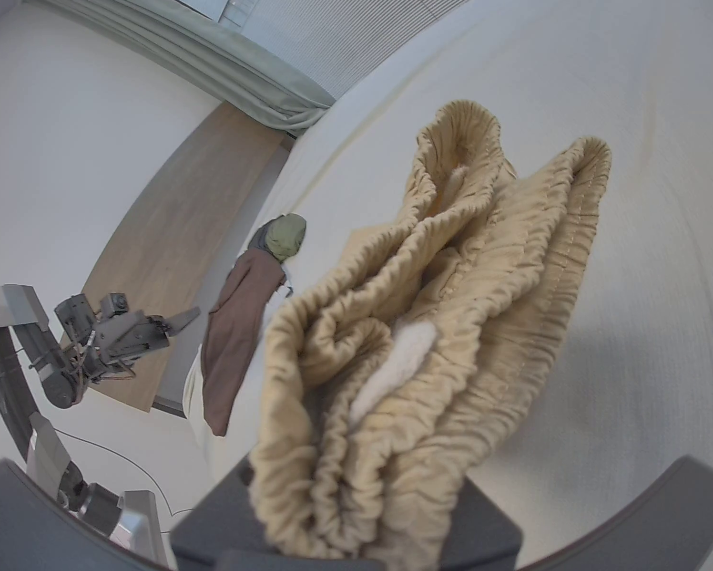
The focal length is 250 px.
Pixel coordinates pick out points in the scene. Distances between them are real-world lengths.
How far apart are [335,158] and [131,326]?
1.772ft

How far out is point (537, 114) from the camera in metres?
0.180

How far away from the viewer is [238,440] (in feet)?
1.123

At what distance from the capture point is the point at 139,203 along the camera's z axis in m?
0.724

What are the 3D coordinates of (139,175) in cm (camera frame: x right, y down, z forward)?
(-89.0, -43.9, 73.8)

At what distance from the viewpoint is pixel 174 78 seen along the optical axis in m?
0.831

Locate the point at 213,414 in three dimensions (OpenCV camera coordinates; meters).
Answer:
(-0.272, 0.255, 0.406)

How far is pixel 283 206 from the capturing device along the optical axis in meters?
0.703

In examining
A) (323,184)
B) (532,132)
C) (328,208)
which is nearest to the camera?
(532,132)

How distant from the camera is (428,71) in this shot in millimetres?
405

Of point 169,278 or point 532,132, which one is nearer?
point 532,132

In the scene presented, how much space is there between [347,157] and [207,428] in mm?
702

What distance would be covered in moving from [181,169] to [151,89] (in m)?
0.545

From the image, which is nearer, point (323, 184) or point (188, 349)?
point (323, 184)

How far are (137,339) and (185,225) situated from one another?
774 millimetres

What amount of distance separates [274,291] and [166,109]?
119.2 centimetres

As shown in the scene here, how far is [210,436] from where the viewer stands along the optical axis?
1.447ft

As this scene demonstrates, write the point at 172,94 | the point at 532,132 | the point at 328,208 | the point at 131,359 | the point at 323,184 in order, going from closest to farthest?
the point at 532,132, the point at 131,359, the point at 328,208, the point at 323,184, the point at 172,94

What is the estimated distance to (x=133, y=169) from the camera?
2.362 ft

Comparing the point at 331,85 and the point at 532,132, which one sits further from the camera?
the point at 331,85

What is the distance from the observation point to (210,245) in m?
0.893

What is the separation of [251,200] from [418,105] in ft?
2.918

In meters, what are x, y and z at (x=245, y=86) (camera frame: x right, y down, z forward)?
(-0.527, -0.955, 0.902)
